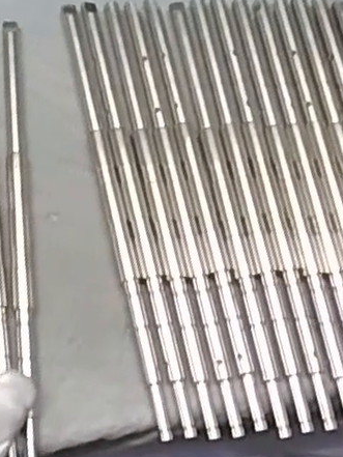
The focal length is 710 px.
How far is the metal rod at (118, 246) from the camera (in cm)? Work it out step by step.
Edges: (70, 5), (167, 439)
True span: about 20.3 cm
Span in pixels = sqrt((167 - 70)^2 + (439 - 5)^2) = 445 px
Depth = focal length * true span / span in pixels = 710 * 20.3 / 445 = 32.4 cm
